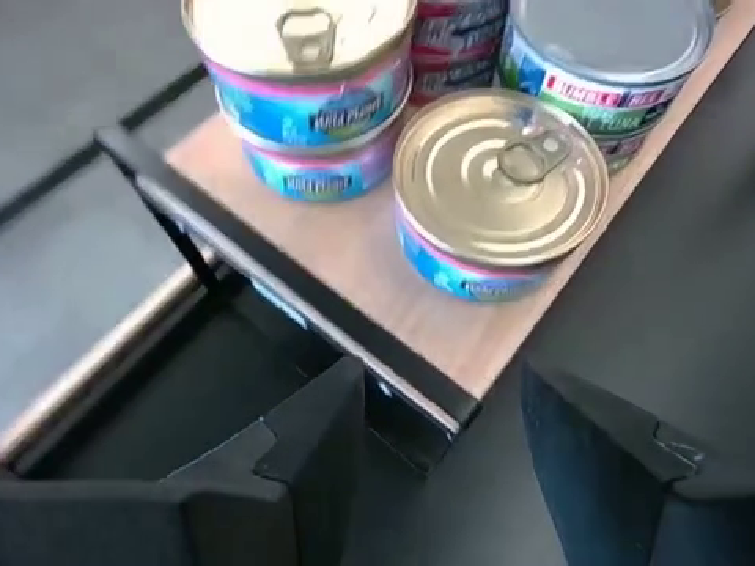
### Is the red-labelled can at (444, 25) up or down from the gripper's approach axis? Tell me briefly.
Move the gripper up.

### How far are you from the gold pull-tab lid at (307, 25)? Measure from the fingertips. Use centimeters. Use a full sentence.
The gold pull-tab lid at (307, 25) lies roughly 14.1 cm from the fingertips.

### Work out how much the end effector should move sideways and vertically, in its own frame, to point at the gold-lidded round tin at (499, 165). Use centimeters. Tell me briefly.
Go 2.8 cm to the right and 3.3 cm up.

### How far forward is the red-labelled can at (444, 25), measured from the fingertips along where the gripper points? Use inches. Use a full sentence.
Projected onto the approach axis, the distance from the fingertips to the red-labelled can at (444, 25) comes to 6.2 in.

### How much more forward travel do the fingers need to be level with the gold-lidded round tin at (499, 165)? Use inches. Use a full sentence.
Moving straight along its axis, the tool tip reaches the level of the gold-lidded round tin at (499, 165) after 4.0 in.

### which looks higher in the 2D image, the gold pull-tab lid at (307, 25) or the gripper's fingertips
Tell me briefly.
In the 2D image, the gold pull-tab lid at (307, 25) appears higher than the gripper's fingertips.

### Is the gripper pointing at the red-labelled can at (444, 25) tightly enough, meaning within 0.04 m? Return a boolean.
false

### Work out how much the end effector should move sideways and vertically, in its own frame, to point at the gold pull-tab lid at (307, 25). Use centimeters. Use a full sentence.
Move the gripper 4.3 cm to the left and 8.2 cm up.

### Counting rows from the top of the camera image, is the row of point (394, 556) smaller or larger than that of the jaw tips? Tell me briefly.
The row number is larger for point (394, 556).

